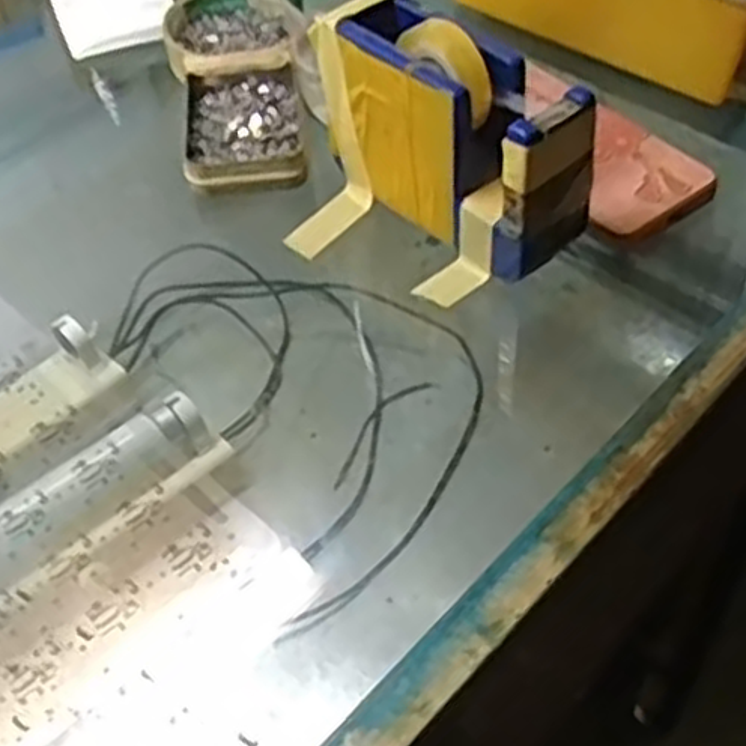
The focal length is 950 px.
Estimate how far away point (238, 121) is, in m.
0.494
